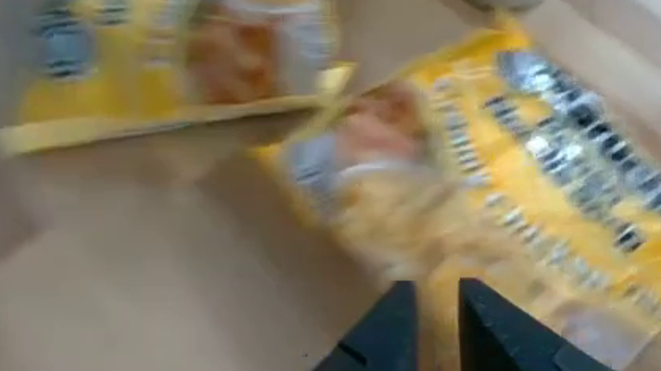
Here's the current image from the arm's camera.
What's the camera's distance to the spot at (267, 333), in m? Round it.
0.17 metres

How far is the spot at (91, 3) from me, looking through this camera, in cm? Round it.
19 centimetres

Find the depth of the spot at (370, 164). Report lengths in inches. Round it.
7 inches

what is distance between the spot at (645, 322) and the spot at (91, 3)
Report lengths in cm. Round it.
21 centimetres

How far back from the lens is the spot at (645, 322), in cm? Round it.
14 centimetres

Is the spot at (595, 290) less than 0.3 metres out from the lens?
yes

